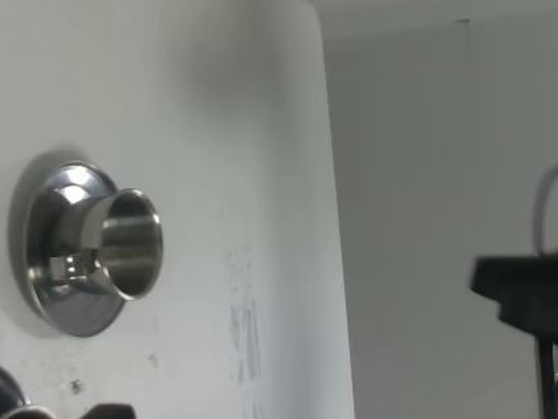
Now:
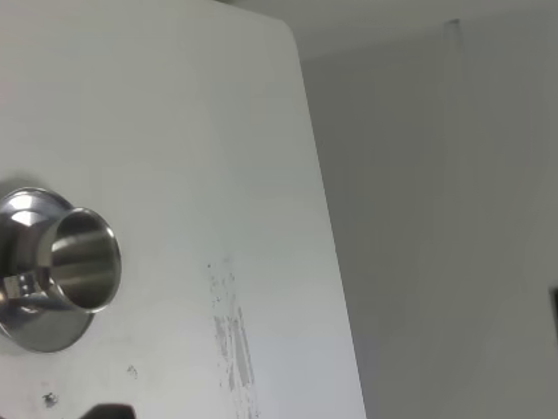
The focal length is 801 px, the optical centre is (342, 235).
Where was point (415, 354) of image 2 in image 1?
[391, 350]
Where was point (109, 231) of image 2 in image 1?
[155, 217]
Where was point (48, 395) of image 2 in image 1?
[75, 382]
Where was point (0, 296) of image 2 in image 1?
[40, 274]
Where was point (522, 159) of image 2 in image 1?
[519, 166]
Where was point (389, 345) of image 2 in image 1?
[365, 338]
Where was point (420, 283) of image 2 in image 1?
[404, 279]
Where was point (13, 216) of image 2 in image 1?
[59, 191]
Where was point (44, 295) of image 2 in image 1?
[85, 277]
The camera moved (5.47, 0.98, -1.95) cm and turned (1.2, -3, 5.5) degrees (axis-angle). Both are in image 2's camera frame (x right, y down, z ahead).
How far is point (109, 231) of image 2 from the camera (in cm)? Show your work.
Same point in image 1: (155, 217)
Lens distortion: small
Corrected for the turn = (155, 217) rotated by (-1.2, 3, -5.5) degrees = (199, 250)
Shift in x = 199 − 109 = 90 px
Pixels from centre = 199 − 342 = -143 px
Depth = (focal length × move right − pixels from centre × move ahead) / shift = (801 × 5.47 − (-143) × (-1.95)) / 90 = (4381.47 − 278.85) / 90 = 4102.62 / 90 = 45.6 cm
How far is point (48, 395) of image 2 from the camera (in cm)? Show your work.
Same point in image 1: (75, 382)
Lens distortion: small
Corrected for the turn = (75, 382) rotated by (-1.2, 3, -5.5) degrees = (136, 420)
Shift in x = 136 − 48 = 88 px
Pixels from centre = 136 − 342 = -206 px
Depth = (focal length × move right − pixels from centre × move ahead) / shift = (801 × 5.47 − (-206) × (-1.95)) / 88 = (4381.47 − 401.7) / 88 = 3979.77 / 88 = 45.2 cm
